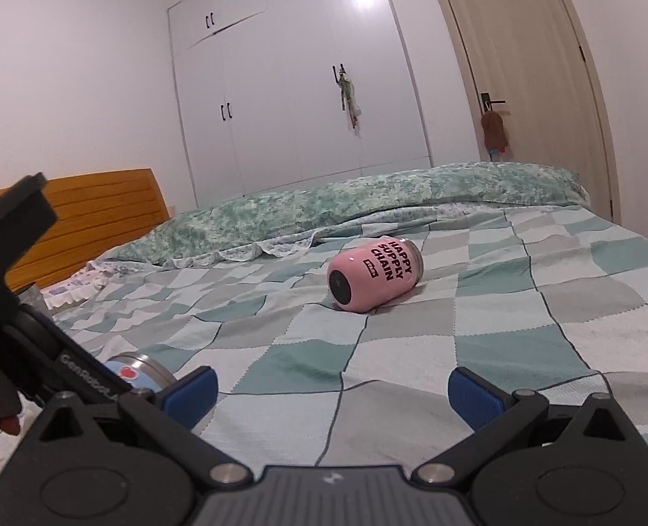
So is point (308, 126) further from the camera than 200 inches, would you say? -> no
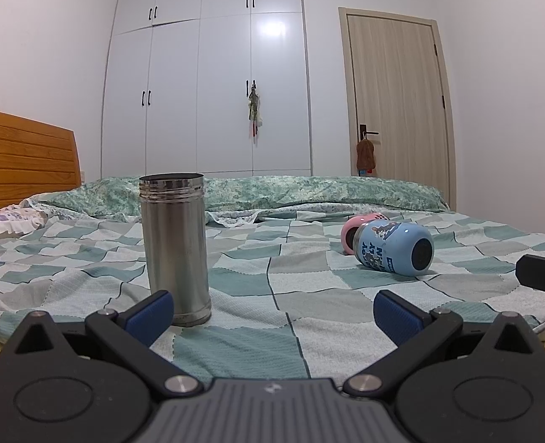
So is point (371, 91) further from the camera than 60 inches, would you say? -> yes
